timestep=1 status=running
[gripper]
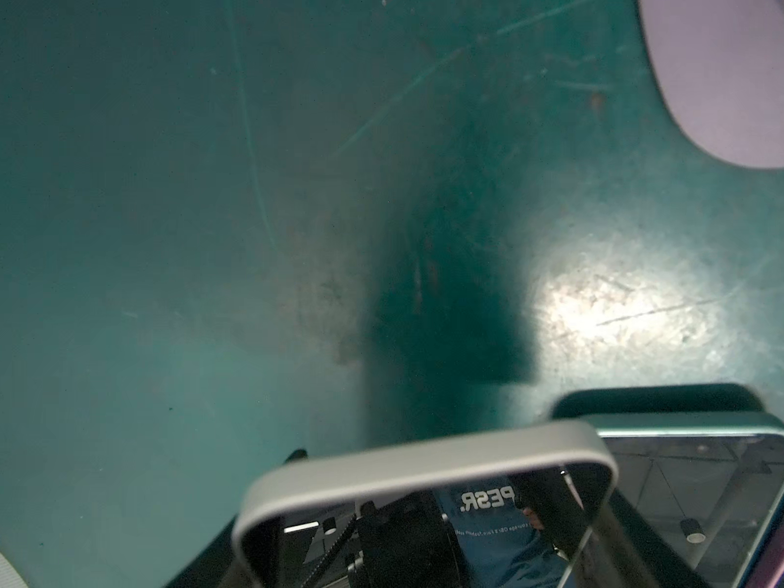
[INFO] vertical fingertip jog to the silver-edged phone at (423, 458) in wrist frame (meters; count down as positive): -0.037
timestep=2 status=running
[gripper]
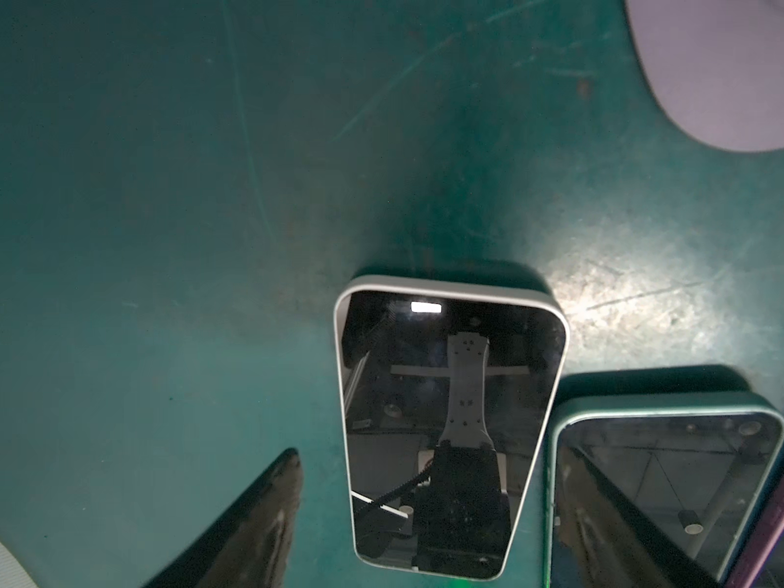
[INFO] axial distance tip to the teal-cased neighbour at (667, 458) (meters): 0.017
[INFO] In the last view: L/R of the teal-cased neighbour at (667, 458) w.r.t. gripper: right
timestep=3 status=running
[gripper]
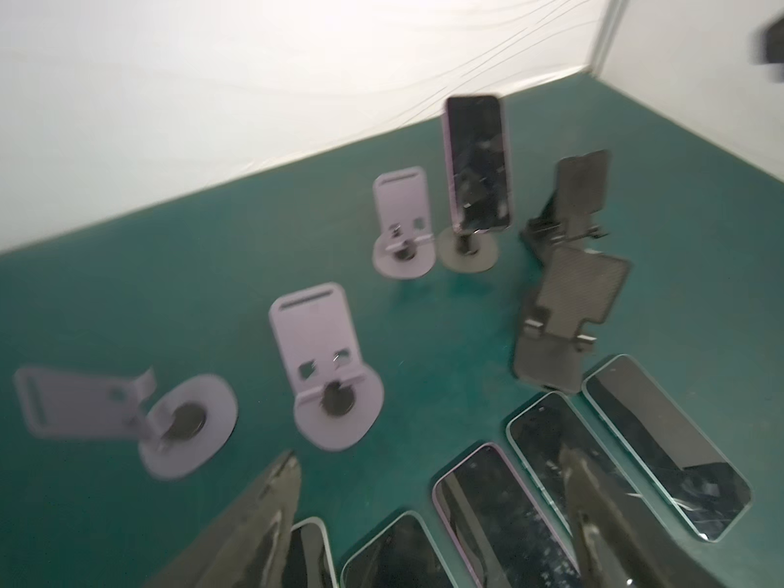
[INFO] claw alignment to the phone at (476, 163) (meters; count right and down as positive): 0.059, -0.032
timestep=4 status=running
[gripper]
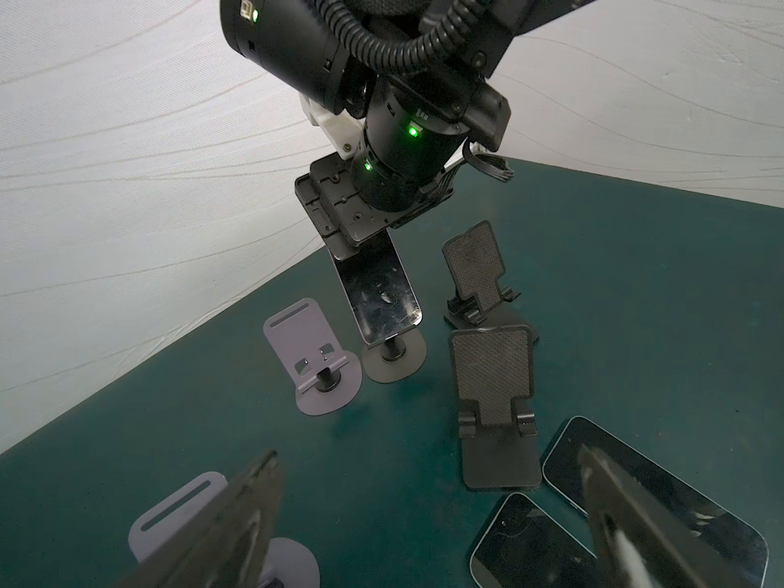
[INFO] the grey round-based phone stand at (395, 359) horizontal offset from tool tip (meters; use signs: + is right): -0.038
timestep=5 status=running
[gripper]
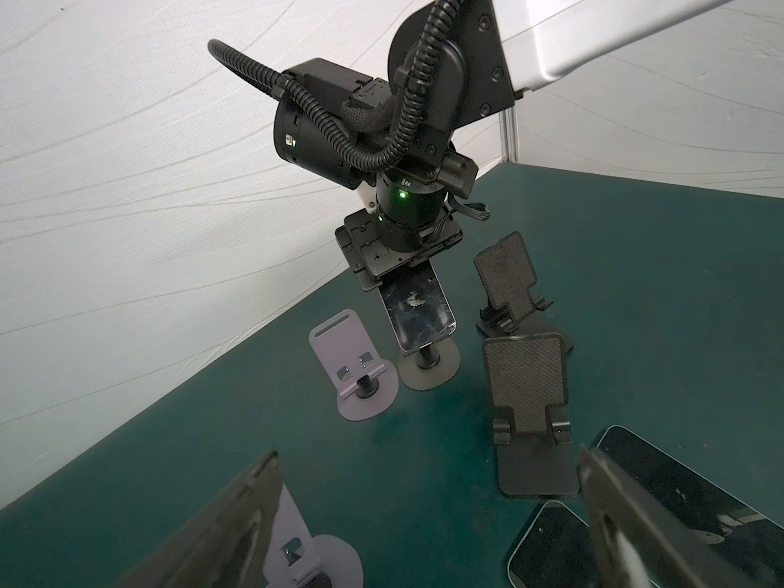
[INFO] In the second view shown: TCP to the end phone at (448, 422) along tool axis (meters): 0.025
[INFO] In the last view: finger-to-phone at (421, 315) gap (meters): 0.291
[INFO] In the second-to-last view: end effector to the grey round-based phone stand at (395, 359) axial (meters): 0.267
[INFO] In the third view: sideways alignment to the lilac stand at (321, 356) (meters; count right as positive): -0.087
